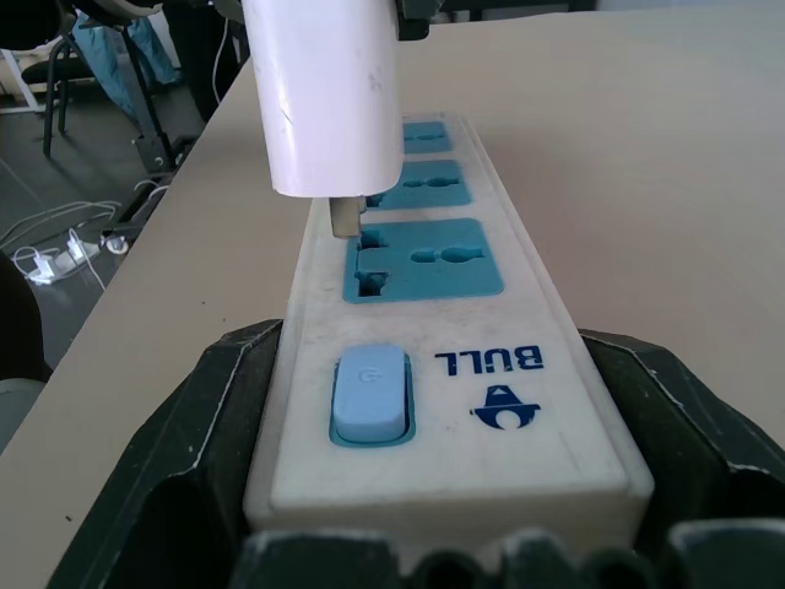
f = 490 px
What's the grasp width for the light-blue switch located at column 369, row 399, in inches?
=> Around 0.4 inches across.
